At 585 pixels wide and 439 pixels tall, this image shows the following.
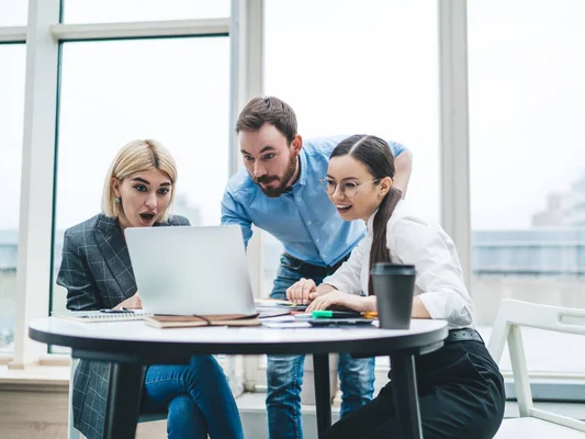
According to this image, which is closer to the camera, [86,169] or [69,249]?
[69,249]

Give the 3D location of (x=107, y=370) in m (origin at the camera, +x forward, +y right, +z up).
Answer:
(1.43, -0.45, -0.37)

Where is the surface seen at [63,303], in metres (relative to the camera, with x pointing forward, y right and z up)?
(2.90, -1.12, -0.41)

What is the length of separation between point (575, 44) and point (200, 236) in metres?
2.29

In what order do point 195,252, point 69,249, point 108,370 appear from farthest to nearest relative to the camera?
point 69,249
point 108,370
point 195,252

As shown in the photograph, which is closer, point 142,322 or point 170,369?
point 142,322

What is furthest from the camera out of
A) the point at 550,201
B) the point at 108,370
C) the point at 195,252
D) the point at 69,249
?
the point at 550,201

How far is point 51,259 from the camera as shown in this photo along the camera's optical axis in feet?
9.69

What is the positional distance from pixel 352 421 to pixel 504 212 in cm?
171

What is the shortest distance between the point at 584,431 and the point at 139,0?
8.90ft

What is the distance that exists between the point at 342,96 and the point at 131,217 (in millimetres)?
1322

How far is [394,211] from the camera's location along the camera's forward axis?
4.60 feet

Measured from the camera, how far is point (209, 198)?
9.37ft

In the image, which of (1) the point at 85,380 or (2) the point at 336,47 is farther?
(2) the point at 336,47

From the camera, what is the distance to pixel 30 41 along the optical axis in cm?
285

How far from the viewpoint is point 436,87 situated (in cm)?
270

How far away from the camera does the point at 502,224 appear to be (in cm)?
265

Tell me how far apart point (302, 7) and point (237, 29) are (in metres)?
0.39

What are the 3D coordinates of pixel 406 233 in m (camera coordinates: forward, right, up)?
(1.32, 0.26, -0.03)

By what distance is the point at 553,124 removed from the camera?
2.64 meters

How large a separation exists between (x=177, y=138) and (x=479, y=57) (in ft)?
4.88

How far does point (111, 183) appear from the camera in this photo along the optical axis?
5.97ft

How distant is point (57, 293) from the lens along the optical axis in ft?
9.55
